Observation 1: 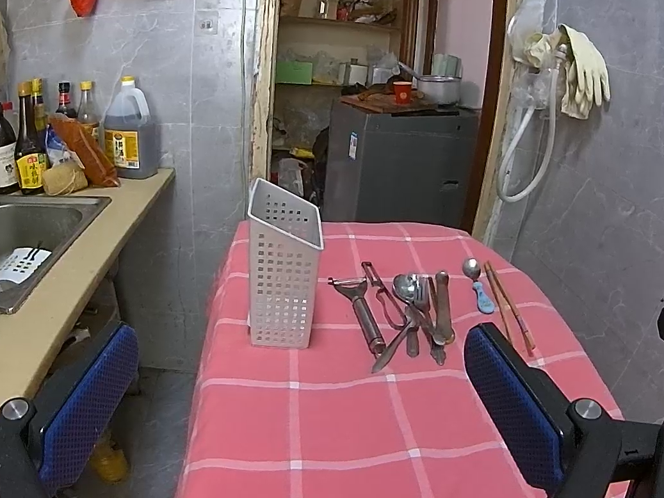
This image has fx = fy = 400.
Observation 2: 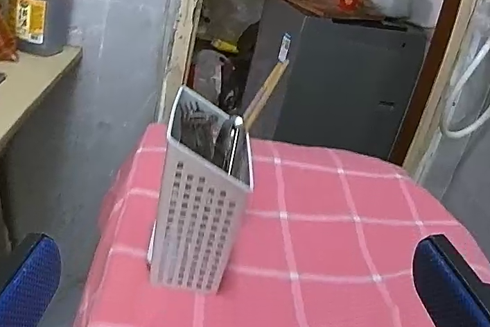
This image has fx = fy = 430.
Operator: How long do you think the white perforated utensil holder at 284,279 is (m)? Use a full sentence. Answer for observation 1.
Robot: The overall length of the white perforated utensil holder at 284,279 works out to 0.19 m.
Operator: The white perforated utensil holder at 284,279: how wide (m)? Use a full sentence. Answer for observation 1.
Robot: The physical width of the white perforated utensil holder at 284,279 comes out to 0.07 m.
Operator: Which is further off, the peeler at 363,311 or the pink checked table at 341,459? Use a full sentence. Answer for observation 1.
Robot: Looking at the peeler at 363,311 and the pink checked table at 341,459, the one further back is the peeler.
